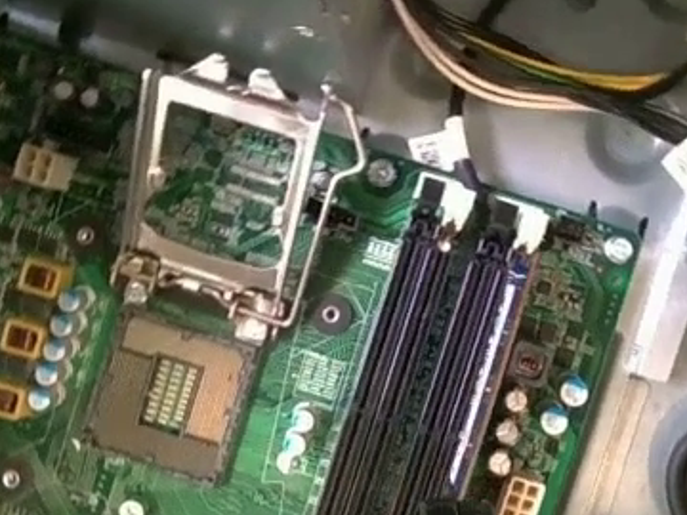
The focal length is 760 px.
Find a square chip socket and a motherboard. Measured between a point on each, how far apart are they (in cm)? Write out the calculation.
Square chip socket: at (172, 388), depth: about 21.8 cm
Motherboard: at (151, 348), depth: about 21.7 cm
Difference in the image plane: about 1.3 cm
Depth difference = 21.8 - 21.7 = 0.1 cm
Straight-line distance = sqrt(difference in the image plane^2 + depth difference^2) = sqrt(1.3^2 + 0.1^2) = 1.3 cm
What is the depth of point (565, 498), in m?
0.232
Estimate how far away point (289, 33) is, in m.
0.154
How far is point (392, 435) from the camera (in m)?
0.214
